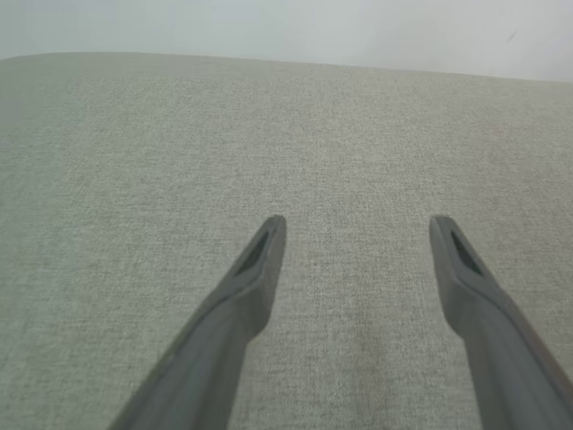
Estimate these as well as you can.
In camera coordinates, the point at x=408, y=0 has a depth of 44.6 cm.
Between the point at x=413, y=56 and the point at x=224, y=176, the nearer to the camera turns out to be the point at x=224, y=176.
Judging by eye, the point at x=61, y=170 is 23.3 cm from the camera.
The depth of the point at x=395, y=156 is 22.8 cm.
From the lens, the point at x=541, y=124 is about 25.8 cm away.
The distance from the camera to the point at x=541, y=152 is 22.9 cm.
